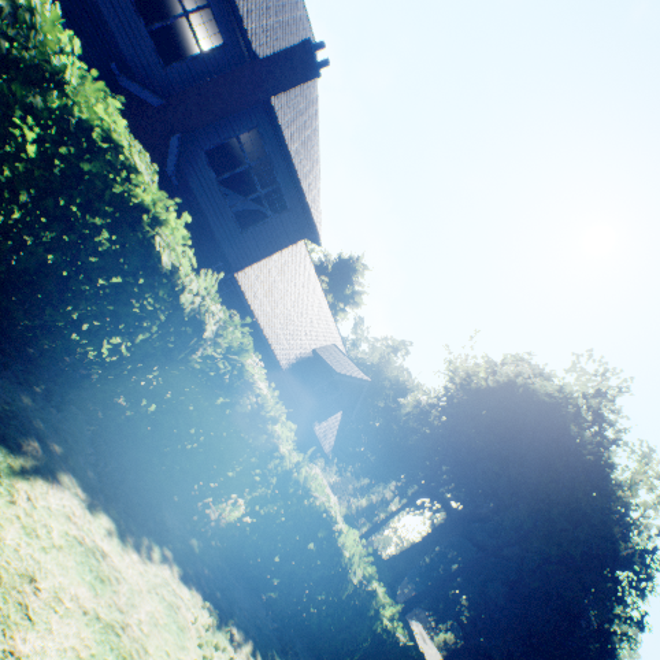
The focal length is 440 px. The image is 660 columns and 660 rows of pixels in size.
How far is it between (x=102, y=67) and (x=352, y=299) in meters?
50.4

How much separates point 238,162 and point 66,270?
58.6ft

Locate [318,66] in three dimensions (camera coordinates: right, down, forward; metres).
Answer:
(-0.33, -8.07, 14.51)

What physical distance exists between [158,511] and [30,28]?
5733 millimetres

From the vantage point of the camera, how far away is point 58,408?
5.18 meters

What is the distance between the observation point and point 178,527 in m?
6.68

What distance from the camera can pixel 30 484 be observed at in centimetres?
395

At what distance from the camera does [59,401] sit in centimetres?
534

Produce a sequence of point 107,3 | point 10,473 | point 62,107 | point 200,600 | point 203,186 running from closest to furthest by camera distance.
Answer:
1. point 10,473
2. point 62,107
3. point 200,600
4. point 107,3
5. point 203,186

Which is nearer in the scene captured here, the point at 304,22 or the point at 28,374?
the point at 28,374

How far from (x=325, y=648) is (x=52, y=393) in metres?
9.51

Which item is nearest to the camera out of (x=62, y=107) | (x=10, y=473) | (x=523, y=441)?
(x=10, y=473)

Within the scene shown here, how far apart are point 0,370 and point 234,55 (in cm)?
1275

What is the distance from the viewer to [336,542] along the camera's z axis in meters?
9.16

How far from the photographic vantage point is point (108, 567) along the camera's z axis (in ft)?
13.6

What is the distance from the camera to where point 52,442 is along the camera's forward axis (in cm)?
461

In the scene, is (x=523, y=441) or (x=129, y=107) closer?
(x=129, y=107)

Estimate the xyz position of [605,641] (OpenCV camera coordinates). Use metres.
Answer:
(25.63, 28.96, 37.08)

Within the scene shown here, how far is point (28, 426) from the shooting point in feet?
14.3

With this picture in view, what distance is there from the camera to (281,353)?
18.5m

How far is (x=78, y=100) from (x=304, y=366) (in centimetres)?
1611

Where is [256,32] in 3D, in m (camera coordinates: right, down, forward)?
(-2.18, -8.91, 14.35)
